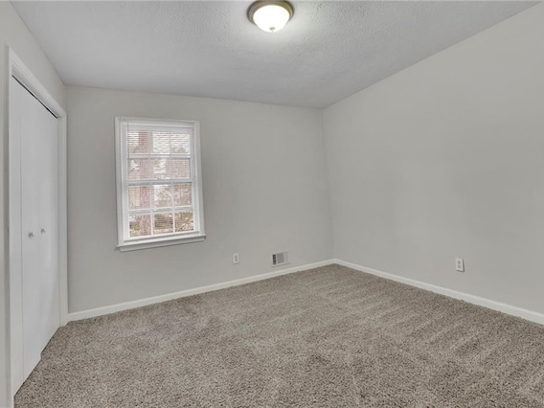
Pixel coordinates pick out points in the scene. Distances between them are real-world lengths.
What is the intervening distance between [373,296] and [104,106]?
3480mm

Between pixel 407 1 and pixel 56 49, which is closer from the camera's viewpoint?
pixel 407 1

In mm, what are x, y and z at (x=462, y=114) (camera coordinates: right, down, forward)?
(1745, -820, 2467)

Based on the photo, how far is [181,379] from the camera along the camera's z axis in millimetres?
1725

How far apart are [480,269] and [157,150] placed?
3.53 meters

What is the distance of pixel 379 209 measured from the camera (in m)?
3.38

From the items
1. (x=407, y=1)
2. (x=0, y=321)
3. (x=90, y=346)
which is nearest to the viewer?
(x=0, y=321)

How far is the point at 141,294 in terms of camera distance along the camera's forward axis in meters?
3.03

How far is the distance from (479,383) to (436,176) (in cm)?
184

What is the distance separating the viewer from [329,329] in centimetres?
224

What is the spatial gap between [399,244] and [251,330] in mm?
1968

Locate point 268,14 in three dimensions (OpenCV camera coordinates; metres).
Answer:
(-0.02, -1.25, 1.81)

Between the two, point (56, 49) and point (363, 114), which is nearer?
point (56, 49)

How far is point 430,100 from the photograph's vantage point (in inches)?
107

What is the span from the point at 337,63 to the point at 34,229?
2.95 m

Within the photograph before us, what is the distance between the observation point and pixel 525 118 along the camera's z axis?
2.08 m

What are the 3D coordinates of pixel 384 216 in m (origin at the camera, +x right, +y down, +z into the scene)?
(1.38, 0.16, 3.33)

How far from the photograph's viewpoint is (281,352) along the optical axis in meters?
1.95

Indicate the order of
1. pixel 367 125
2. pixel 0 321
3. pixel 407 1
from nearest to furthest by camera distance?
pixel 0 321 < pixel 407 1 < pixel 367 125

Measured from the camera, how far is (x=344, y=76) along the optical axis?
3012 millimetres

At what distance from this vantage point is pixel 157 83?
9.69ft

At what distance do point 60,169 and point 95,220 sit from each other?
583 mm
